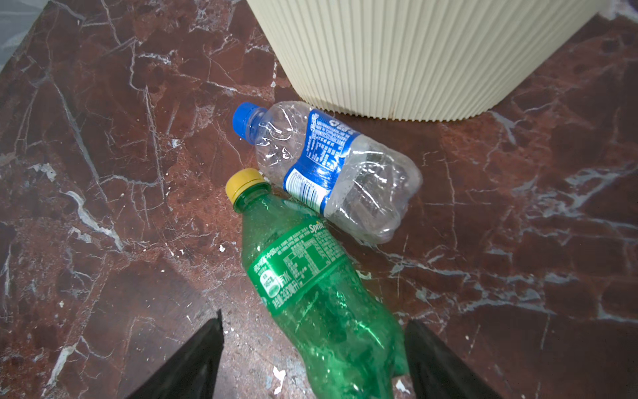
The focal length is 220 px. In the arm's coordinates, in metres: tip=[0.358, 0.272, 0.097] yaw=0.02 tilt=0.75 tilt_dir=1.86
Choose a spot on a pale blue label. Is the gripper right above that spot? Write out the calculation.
Pale blue label: pixel (311, 178)
Where the gripper would land: (320, 315)
Offset right in the picture ≈ -0.007 m
Offset up in the picture ≈ 0.078 m
Picture right, in the arm's axes = (cos(yaw), sin(yaw)) = (cos(0.02), sin(0.02)) = (1.000, 0.020)
Picture up, in the arm's axes = (-sin(yaw), cos(yaw)) = (-0.020, 1.000)
Move = offset right × picture right + offset up × picture up = -0.007 × (1.000, 0.020) + 0.078 × (-0.020, 1.000) = (-0.009, 0.078) m
Target = tip + move = (0.358, 0.272) + (-0.009, 0.078) = (0.349, 0.350) m
Distance to move = √((-0.009)² + 0.078²) = 0.079 m
Lined up (within 0.02 m)? 0.079 ≥ 0.02, so no
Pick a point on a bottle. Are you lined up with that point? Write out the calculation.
Bottle: pixel (344, 331)
Where the gripper would land: (320, 315)
Offset right in the picture ≈ 0.013 m
Offset up in the picture ≈ -0.007 m
Picture right, in the arm's axes = (cos(yaw), sin(yaw)) = (cos(0.02), sin(0.02)) = (1.000, 0.020)
Picture up, in the arm's axes = (-sin(yaw), cos(yaw)) = (-0.020, 1.000)
Move = offset right × picture right + offset up × picture up = 0.013 × (1.000, 0.020) + (-0.007) × (-0.020, 1.000) = (0.013, -0.007) m
Target = tip + move = (0.358, 0.272) + (0.013, -0.007) = (0.371, 0.265) m
Distance to move = √(0.013² + (-0.007)²) = 0.015 m
Lined up (within 0.02 m)? 0.015 < 0.02, so yes
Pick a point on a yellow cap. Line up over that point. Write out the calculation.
Yellow cap: pixel (247, 178)
Where the gripper would land: (320, 315)
Offset right in the picture ≈ -0.055 m
Offset up in the picture ≈ 0.082 m
Picture right, in the arm's axes = (cos(yaw), sin(yaw)) = (cos(0.02), sin(0.02)) = (1.000, 0.020)
Picture up, in the arm's axes = (-sin(yaw), cos(yaw)) = (-0.020, 1.000)
Move = offset right × picture right + offset up × picture up = -0.055 × (1.000, 0.020) + 0.082 × (-0.020, 1.000) = (-0.057, 0.081) m
Target = tip + move = (0.358, 0.272) + (-0.057, 0.081) = (0.301, 0.353) m
Distance to move = √((-0.057)² + 0.081²) = 0.099 m
Lined up already (within 0.02 m)? 0.099 ≥ 0.02, so no
